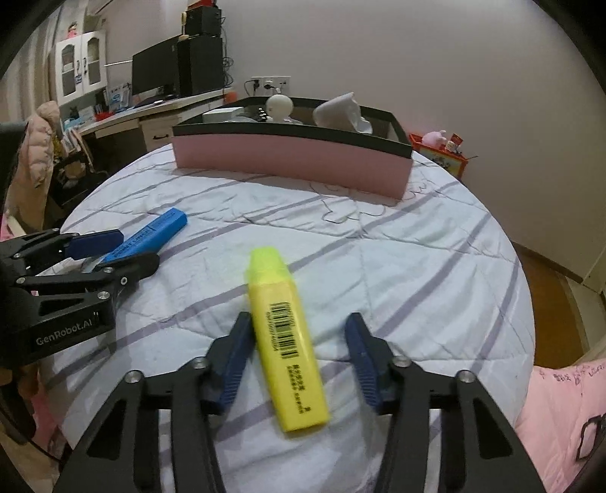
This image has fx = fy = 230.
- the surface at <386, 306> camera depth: 12.8 cm
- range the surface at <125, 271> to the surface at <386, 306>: 15.9 cm
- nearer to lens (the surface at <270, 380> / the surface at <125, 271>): the surface at <270, 380>
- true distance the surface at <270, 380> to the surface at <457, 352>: 10.3 cm
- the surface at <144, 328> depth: 10.9 cm
